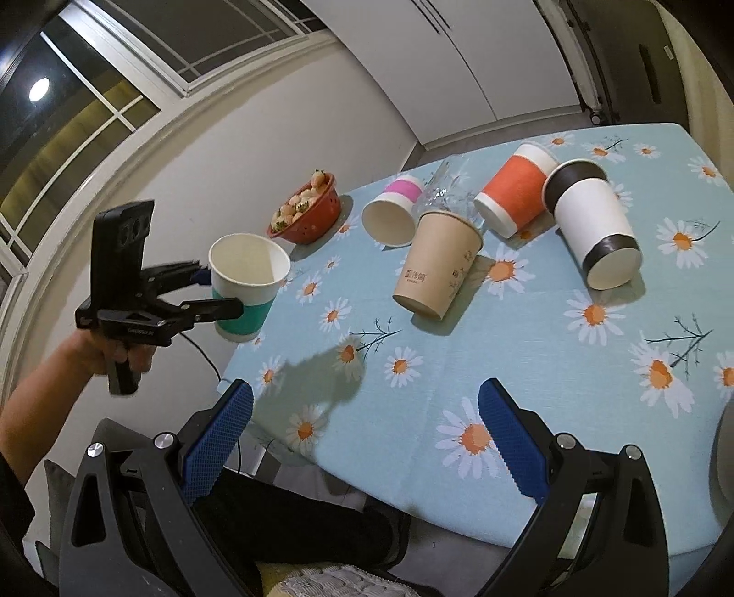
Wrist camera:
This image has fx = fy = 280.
The distance from the camera to the point at (x=169, y=410) exceeds that to the point at (x=597, y=346) by 18.1 in.
The camera is separated from the point at (x=578, y=329) by 6.7 in.
Checking the point at (x=154, y=159) against the point at (x=359, y=297), the farther from the camera turns out to be the point at (x=154, y=159).
